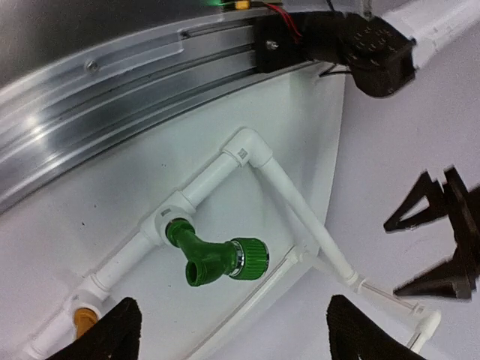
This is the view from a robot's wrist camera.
Query: Is the claim 'the metal rail seen at x=113, y=83 is not on the left side of the photo' correct?
Result: no
Query: Packing a shelf left to right in the order shown in the photo, does the green faucet seen at x=219, y=259 go in after or before the metal rail seen at x=113, y=83?
Result: after
